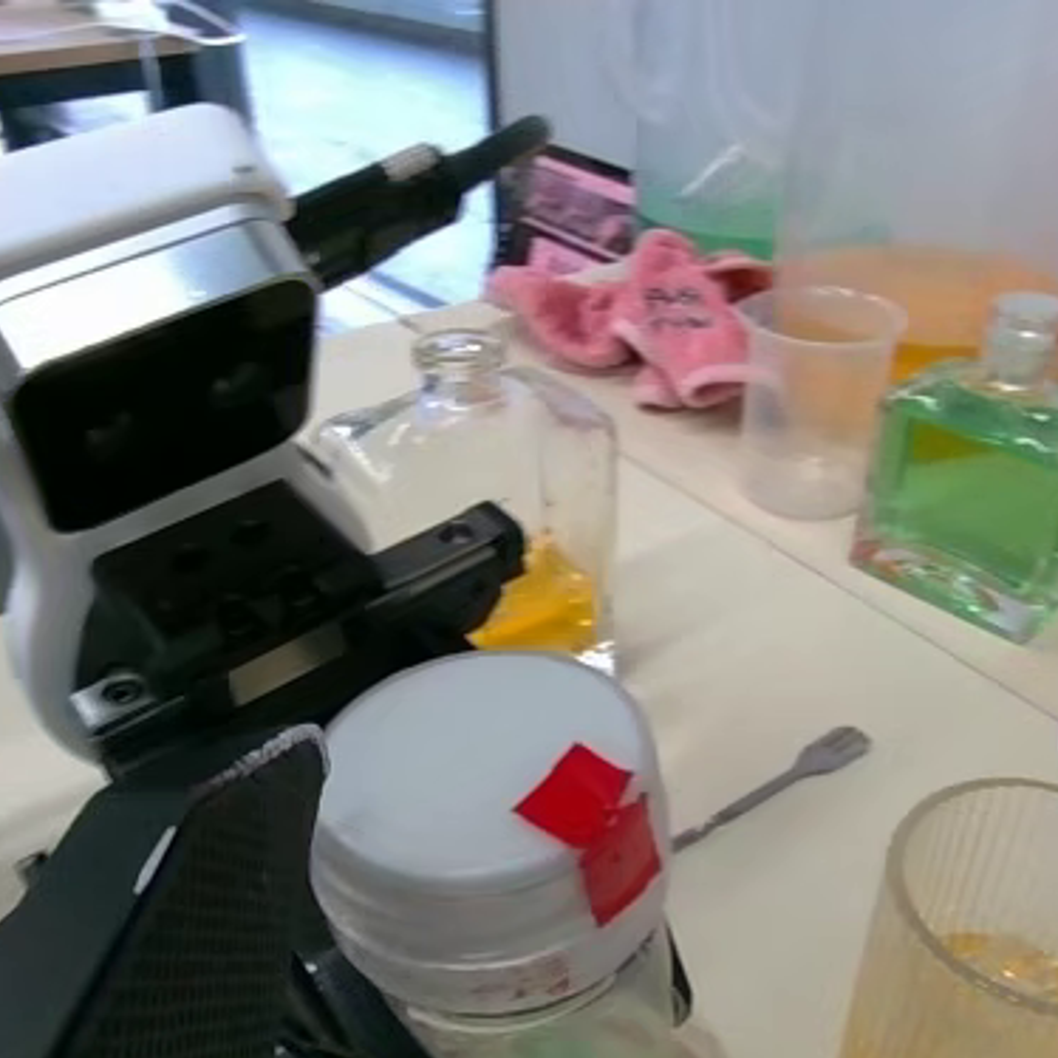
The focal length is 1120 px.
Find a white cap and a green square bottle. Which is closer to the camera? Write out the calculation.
White cap: pixel (456, 903), depth ~ 10.8 cm
Green square bottle: pixel (997, 465), depth ~ 43.3 cm
Comparison: 10.8 < 43.3
Closer: white cap
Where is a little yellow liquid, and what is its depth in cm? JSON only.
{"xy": [550, 609], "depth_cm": 38.6}
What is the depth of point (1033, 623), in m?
0.458
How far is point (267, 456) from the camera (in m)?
0.159
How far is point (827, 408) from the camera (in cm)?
49.9
